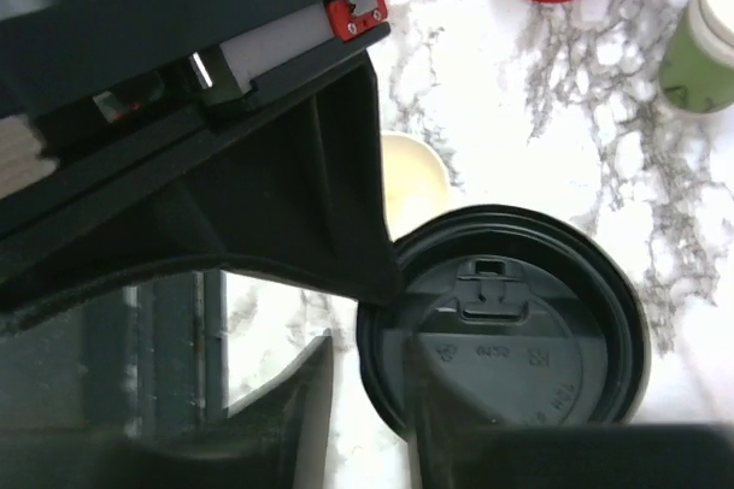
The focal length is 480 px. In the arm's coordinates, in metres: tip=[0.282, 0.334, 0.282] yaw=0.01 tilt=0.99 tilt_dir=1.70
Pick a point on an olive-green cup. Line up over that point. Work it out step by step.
Olive-green cup: at (716, 57)
Where the gripper would land: (379, 346)
Error right in the picture ≈ 0.188 m
Error up in the picture ≈ 0.173 m
Picture right, in the arm's axes = (cos(yaw), sin(yaw)) = (cos(0.01), sin(0.01)) = (1.000, 0.010)
Picture up, in the arm's axes = (-sin(yaw), cos(yaw)) = (-0.010, 1.000)
Move = error right × picture right + error up × picture up = 0.188 × (1.000, 0.010) + 0.173 × (-0.010, 1.000) = (0.186, 0.175) m
Goal = tip + move = (0.282, 0.334) + (0.186, 0.175) = (0.468, 0.509) m
Distance to move = √(0.186² + 0.175²) = 0.255 m
Lined up before the move (within 0.02 m)? 0.255 ≥ 0.02, so no
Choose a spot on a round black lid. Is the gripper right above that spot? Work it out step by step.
Round black lid: at (526, 322)
Where the gripper would land: (379, 346)
Error right in the picture ≈ 0.051 m
Error up in the picture ≈ 0.007 m
Picture right, in the arm's axes = (cos(yaw), sin(yaw)) = (cos(0.01), sin(0.01)) = (1.000, 0.010)
Picture up, in the arm's axes = (-sin(yaw), cos(yaw)) = (-0.010, 1.000)
Move = error right × picture right + error up × picture up = 0.051 × (1.000, 0.010) + 0.007 × (-0.010, 1.000) = (0.051, 0.008) m
Goal = tip + move = (0.282, 0.334) + (0.051, 0.008) = (0.333, 0.342) m
Distance to move = √(0.051² + 0.008²) = 0.052 m
Lined up (within 0.02 m)? 0.052 ≥ 0.02, so no
